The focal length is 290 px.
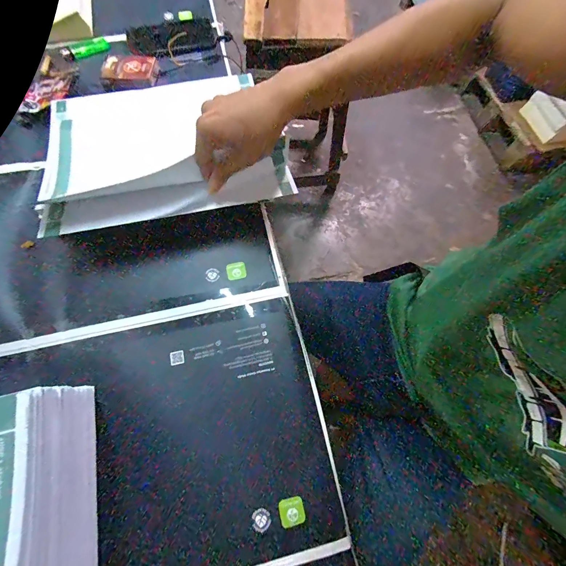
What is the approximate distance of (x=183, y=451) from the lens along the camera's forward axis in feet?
1.054

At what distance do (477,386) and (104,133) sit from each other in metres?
0.652

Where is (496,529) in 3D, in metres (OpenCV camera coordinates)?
(0.210, 0.244, 0.283)

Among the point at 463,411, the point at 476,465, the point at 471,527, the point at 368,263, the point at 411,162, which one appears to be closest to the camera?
the point at 471,527

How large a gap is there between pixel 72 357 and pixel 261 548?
0.984ft

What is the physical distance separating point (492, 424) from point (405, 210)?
47.41 inches

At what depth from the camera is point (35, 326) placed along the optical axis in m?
0.369

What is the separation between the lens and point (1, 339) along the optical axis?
0.364 metres

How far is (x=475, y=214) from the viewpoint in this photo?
138.0 cm

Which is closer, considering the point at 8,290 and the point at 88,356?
the point at 88,356

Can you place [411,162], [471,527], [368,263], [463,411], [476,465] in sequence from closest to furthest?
1. [471,527]
2. [476,465]
3. [463,411]
4. [368,263]
5. [411,162]

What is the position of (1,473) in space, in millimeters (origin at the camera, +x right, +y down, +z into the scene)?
(-200, 136, 204)

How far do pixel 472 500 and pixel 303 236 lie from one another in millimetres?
1088

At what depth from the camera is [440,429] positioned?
1.192 feet

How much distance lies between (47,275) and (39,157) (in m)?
0.240

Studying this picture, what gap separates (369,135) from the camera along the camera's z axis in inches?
56.56

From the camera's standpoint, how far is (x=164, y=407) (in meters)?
0.336

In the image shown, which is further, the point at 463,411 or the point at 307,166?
the point at 307,166

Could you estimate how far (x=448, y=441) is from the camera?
351 mm

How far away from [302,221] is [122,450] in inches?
44.95

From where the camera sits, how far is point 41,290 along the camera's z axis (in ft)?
1.266

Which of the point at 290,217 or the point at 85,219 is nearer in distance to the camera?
the point at 85,219

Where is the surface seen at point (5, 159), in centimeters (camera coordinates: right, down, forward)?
(-45.4, -20.3, 46.9)
